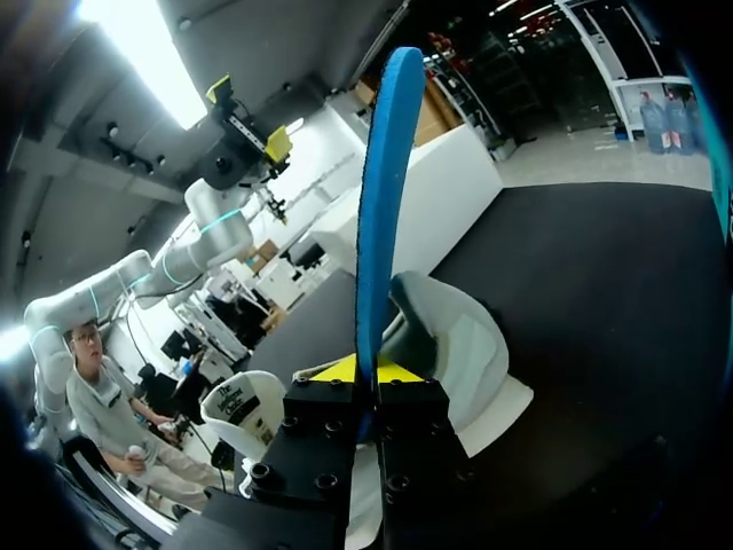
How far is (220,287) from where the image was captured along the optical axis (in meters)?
4.063

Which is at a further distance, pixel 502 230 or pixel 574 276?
pixel 502 230

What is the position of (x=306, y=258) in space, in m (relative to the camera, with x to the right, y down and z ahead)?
(-0.394, -0.077, 1.513)

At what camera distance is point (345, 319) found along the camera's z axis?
1.421ft

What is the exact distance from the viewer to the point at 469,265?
0.311 metres

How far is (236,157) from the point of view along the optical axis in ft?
0.880

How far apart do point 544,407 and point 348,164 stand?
5019mm

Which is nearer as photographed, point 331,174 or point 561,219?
point 561,219

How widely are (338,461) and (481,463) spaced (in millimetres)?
135

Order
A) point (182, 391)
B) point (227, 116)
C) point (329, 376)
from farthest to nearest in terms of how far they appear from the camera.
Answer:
1. point (182, 391)
2. point (227, 116)
3. point (329, 376)

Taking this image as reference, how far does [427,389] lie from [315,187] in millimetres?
4150

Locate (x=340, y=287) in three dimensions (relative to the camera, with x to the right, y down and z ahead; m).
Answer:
(-0.065, 0.039, 0.573)

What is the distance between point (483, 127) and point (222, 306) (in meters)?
4.930

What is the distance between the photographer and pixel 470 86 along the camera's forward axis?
2.305 m

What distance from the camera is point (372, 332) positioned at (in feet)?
0.321

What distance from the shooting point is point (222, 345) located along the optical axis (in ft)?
6.108

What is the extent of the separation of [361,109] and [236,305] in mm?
4719

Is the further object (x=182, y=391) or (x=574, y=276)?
(x=182, y=391)

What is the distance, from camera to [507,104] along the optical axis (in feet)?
9.228

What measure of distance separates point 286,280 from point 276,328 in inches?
124.48

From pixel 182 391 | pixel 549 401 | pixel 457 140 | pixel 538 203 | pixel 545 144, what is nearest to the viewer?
pixel 549 401

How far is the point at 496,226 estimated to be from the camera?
1.080ft

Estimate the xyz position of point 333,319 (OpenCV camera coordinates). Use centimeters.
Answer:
(-6.7, 9.4, 46.1)
